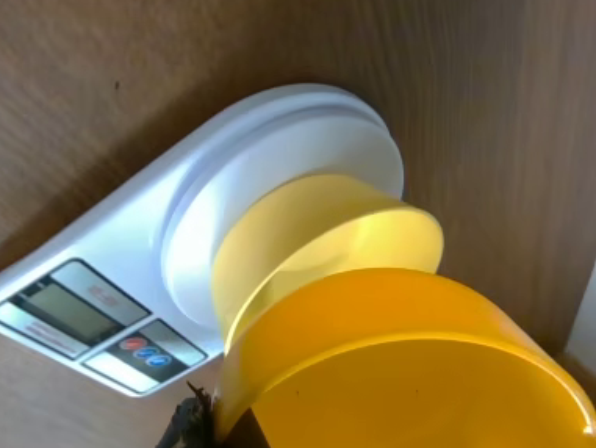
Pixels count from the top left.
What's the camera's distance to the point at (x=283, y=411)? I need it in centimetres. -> 11.5 cm.
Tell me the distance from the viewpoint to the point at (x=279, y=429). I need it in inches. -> 4.5 in.
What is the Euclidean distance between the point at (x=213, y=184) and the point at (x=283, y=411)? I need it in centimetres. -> 12.8 cm.
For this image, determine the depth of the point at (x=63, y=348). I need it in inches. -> 10.4 in.
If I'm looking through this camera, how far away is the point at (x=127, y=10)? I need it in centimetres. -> 19.2 cm.
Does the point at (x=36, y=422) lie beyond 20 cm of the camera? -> Yes.
